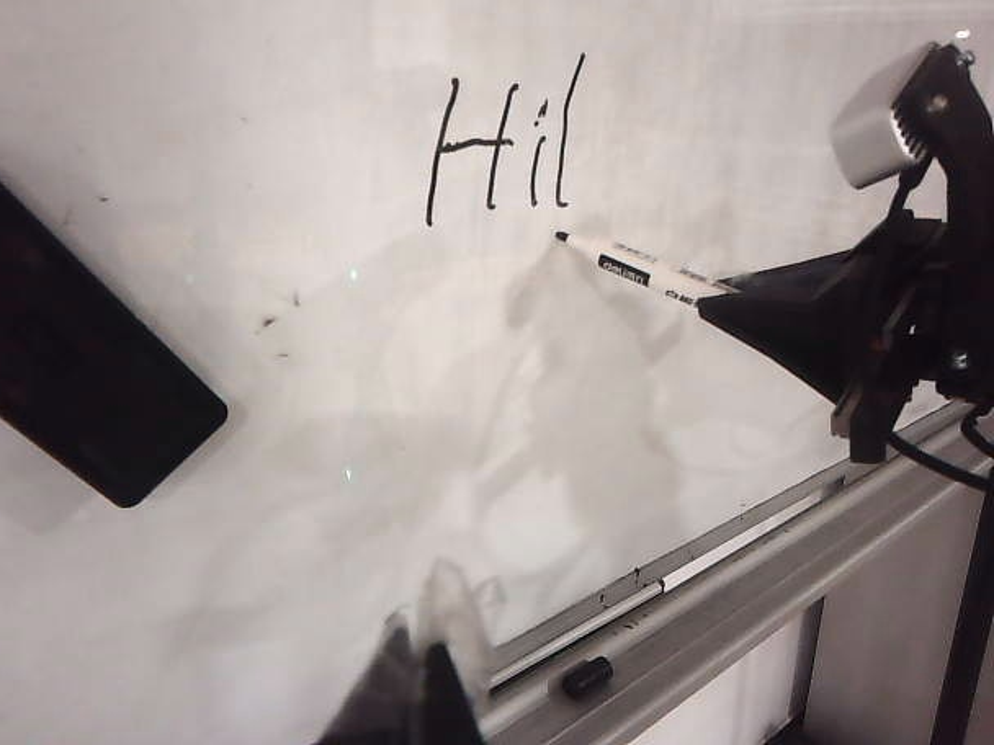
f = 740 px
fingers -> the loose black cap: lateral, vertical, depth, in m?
right: 0.071, then down: 0.329, then forward: 0.253
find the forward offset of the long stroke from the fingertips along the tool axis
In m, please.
0.312
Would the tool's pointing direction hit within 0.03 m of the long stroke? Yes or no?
no
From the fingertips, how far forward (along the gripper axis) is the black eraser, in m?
0.139
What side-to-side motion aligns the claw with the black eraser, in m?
left: 0.120
